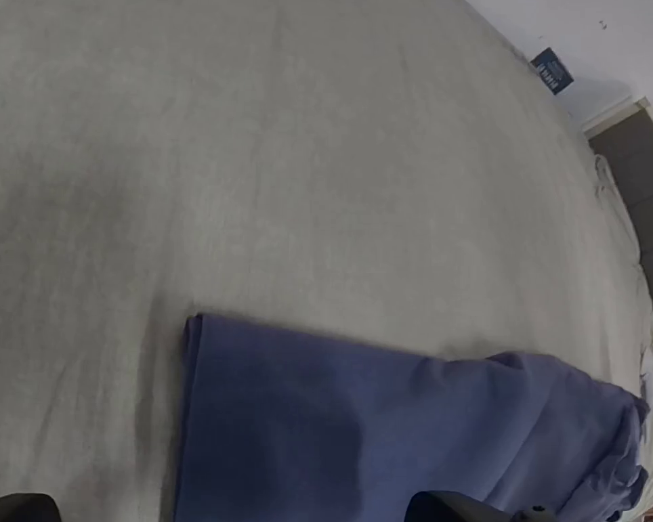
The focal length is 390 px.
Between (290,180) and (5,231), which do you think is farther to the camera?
(290,180)

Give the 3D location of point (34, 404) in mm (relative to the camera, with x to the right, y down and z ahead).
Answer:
(-83, 40, 82)

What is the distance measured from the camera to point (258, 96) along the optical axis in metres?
0.188

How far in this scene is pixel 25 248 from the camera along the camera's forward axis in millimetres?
96

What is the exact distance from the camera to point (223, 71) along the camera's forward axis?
0.593ft

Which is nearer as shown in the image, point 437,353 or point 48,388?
point 48,388

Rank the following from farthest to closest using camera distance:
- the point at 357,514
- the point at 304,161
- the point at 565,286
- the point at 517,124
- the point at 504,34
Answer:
the point at 504,34
the point at 517,124
the point at 565,286
the point at 304,161
the point at 357,514

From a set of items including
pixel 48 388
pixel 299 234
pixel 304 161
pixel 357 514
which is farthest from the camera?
pixel 304 161

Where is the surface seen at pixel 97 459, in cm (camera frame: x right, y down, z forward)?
(-6.6, 5.8, 8.8)

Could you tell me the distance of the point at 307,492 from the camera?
117mm

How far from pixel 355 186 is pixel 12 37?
0.186m

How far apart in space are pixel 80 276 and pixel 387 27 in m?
0.374

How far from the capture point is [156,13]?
170mm

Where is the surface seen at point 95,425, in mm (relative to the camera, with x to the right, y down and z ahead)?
(-67, 48, 91)

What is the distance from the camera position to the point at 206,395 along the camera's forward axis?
114mm

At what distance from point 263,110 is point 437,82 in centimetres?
25.1

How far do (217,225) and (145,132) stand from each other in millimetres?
50

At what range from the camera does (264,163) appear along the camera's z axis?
0.172m

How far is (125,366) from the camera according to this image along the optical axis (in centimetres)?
10.4

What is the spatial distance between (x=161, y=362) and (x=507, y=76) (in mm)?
804

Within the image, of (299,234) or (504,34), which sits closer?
(299,234)

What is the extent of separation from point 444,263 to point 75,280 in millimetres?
202

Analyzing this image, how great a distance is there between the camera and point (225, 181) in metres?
0.154
